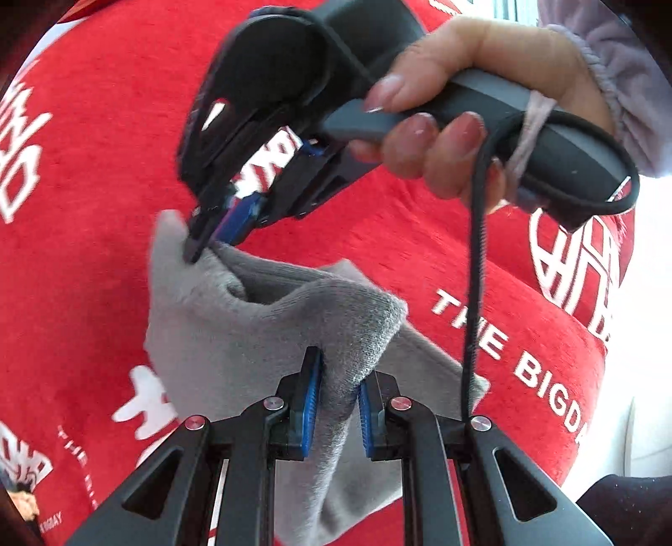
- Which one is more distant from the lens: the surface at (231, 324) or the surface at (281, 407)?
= surface at (231, 324)
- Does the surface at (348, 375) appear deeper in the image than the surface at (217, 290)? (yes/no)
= no
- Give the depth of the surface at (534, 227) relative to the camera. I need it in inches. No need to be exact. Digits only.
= 13
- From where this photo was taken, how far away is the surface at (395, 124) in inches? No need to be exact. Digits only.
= 3
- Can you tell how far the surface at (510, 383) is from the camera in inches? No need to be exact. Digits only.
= 8
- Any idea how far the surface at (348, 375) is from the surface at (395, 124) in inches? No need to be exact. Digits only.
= 4
